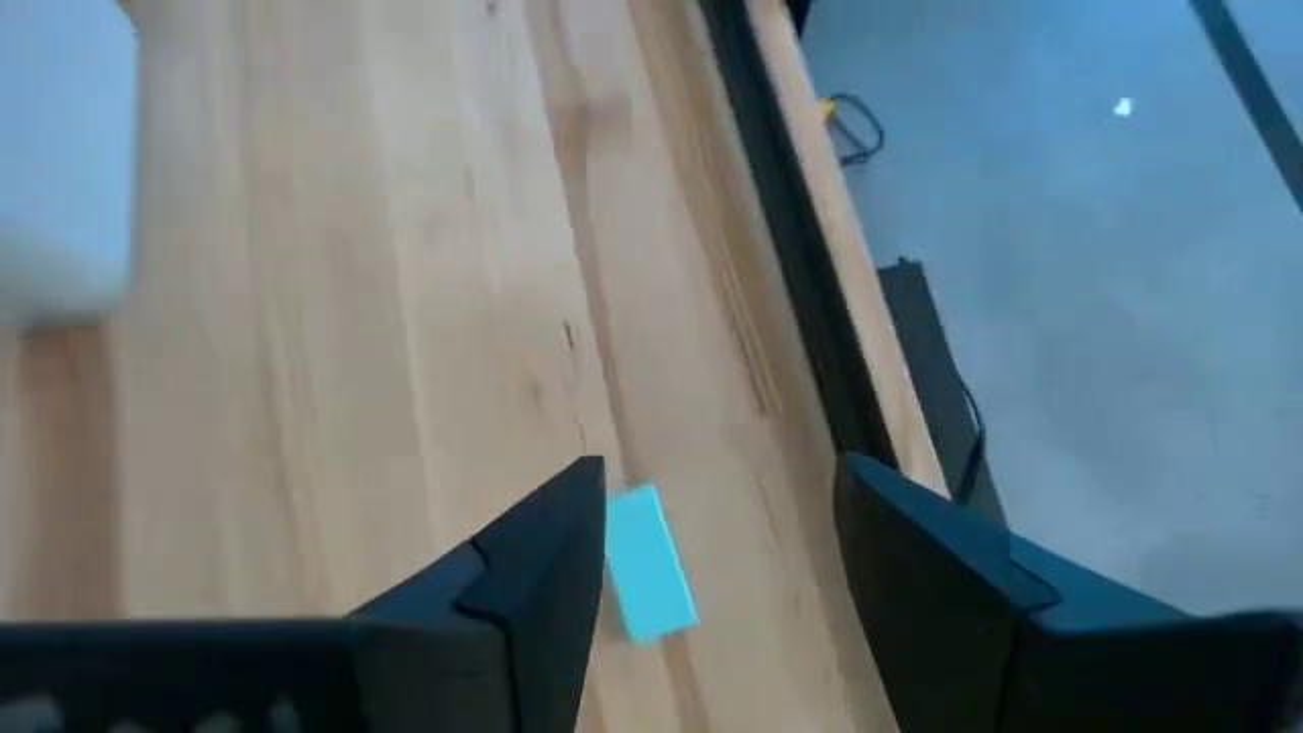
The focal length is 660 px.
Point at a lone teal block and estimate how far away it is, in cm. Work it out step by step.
Position in the image: (652, 560)
Edges: (616, 488), (663, 636)
Apparent size = sqrt((663 - 616)^2 + (636 - 488)^2) = 155 px
Real size: about 6.3 cm
Distance = focal length * real size / apparent size = 660 * 6.3 / 155 = 26.8 cm
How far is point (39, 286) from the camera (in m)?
0.281
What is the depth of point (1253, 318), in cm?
124.7
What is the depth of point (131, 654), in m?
0.035
